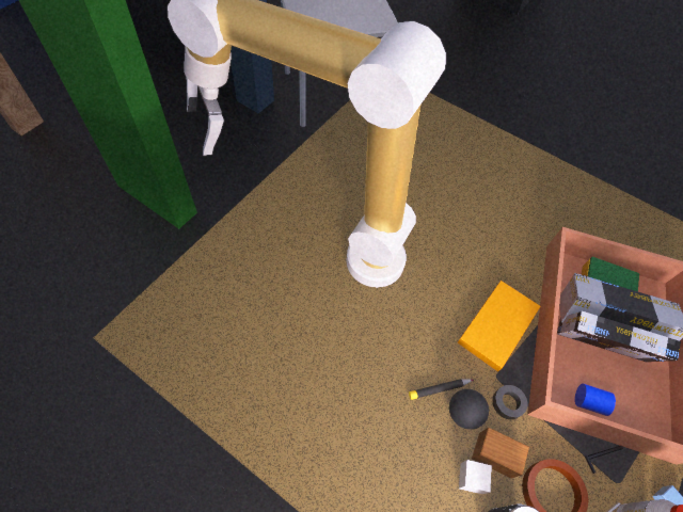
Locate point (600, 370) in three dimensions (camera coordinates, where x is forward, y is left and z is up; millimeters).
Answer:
(901, -490, -217)

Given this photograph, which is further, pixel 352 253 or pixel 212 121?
pixel 352 253

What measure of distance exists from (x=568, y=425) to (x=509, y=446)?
0.14 metres

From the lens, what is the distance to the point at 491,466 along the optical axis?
2.598ft

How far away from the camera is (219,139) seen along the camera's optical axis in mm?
2179

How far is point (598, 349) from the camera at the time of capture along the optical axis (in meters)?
0.92

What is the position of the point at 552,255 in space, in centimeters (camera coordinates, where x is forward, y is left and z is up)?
(98.9, -43.8, 0.1)

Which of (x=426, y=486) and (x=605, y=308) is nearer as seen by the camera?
(x=426, y=486)

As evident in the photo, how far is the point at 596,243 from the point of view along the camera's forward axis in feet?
3.21

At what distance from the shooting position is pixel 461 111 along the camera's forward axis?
1.25 metres

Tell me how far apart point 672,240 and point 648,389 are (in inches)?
15.06

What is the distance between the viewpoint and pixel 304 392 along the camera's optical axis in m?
0.85

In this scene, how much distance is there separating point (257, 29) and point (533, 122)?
2035 mm

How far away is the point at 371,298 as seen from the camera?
3.131ft

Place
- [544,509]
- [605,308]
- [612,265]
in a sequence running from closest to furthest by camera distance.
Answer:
1. [544,509]
2. [605,308]
3. [612,265]

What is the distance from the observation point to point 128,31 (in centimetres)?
124.3

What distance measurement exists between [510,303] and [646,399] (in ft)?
0.96

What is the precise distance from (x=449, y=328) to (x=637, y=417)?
1.193ft

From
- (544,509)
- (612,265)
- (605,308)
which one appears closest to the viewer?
(544,509)

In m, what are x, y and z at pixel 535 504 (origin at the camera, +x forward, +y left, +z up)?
(0.758, -0.308, -0.395)

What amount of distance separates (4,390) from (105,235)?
0.64 m

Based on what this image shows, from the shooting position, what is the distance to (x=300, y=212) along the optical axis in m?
1.05
